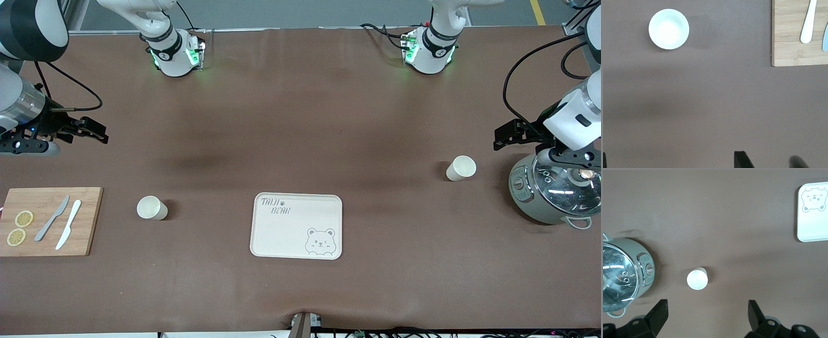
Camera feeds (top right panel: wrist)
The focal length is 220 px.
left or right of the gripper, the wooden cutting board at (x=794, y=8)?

Easy: right.

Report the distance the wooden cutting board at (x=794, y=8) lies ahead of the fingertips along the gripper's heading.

Around 12.5 in forward.

